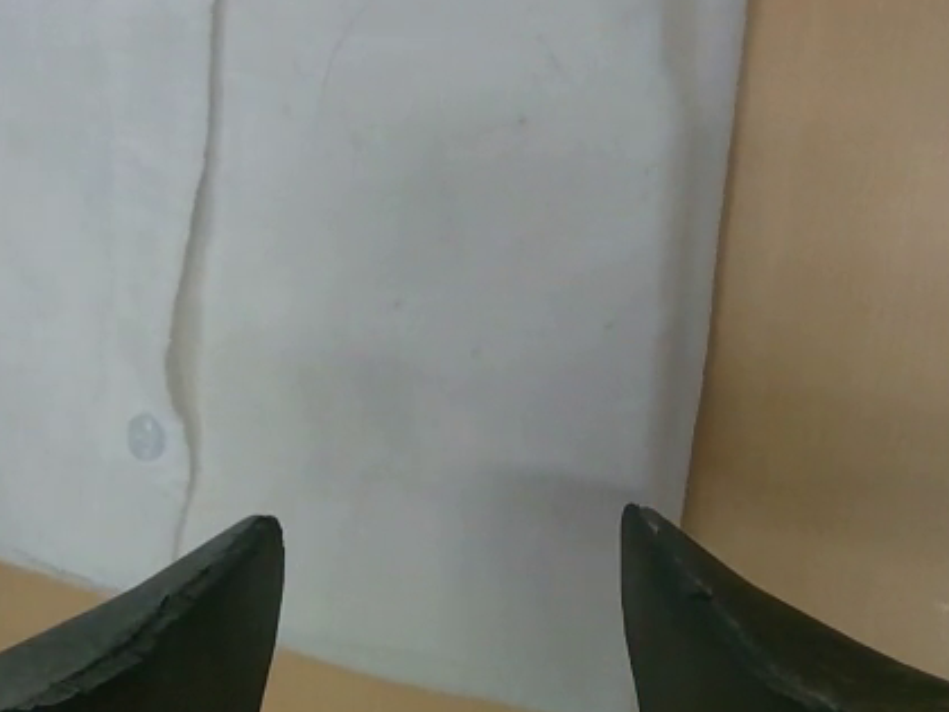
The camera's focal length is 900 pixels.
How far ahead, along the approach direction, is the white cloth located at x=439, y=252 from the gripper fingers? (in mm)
About 76 mm
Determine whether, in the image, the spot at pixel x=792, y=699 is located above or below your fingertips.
Below
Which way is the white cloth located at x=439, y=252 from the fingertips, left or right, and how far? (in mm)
4 mm left
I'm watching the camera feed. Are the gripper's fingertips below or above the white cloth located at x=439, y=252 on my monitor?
Below
